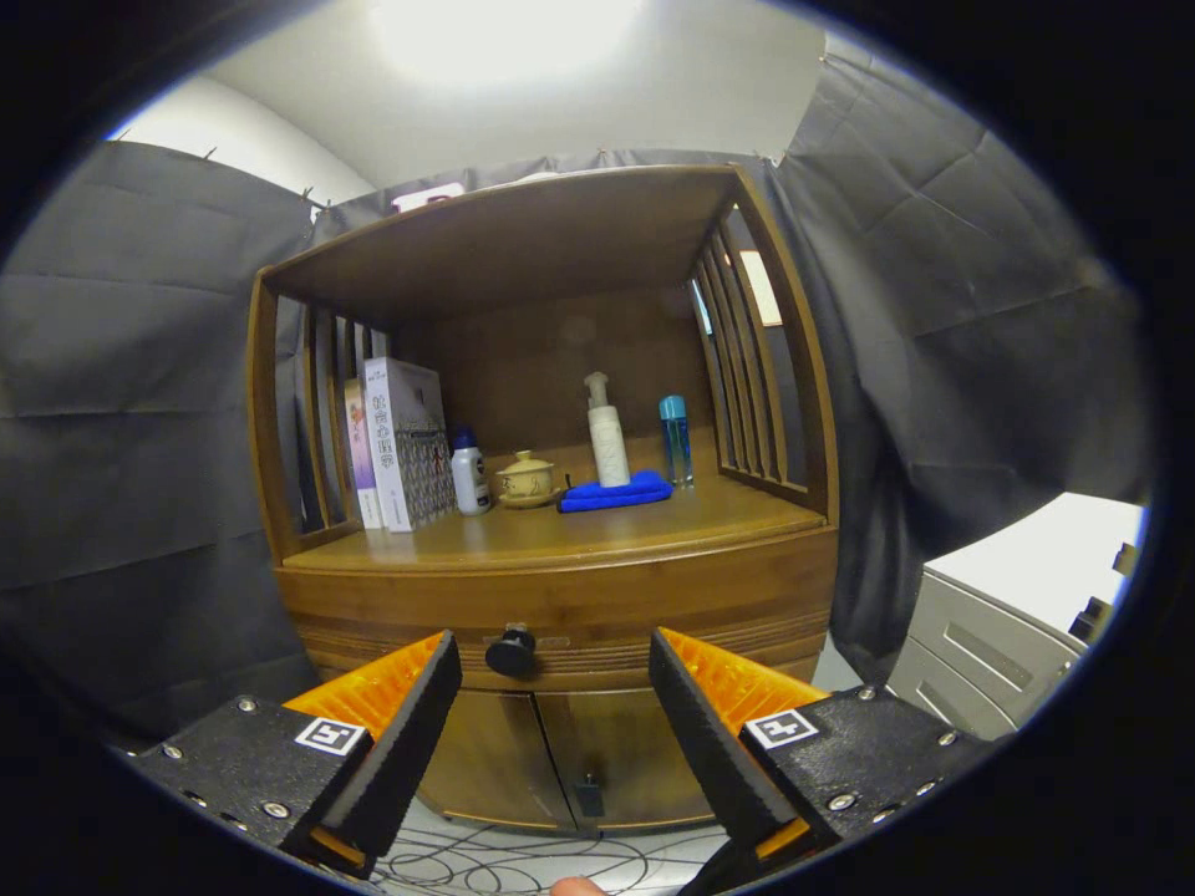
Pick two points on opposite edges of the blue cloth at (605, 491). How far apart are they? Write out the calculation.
Physical size: about 13.0 cm
Edge pixels: (563, 498), (669, 483)
Apparent size = sqrt((669 - 563)^2 + (498 - 483)^2) = 107 px
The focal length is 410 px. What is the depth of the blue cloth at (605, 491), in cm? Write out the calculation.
Distance from the camera = focal length * physical size / apparent size = 410 * 13.0 / 107 = 49.8 cm
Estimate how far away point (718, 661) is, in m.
0.11
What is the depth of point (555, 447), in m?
0.65
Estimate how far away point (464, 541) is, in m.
0.40
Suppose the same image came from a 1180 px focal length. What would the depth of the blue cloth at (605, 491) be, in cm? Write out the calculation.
Distance from the camera = focal length * physical size / apparent size = 1180 * 13.0 / 107 = 143.4 cm
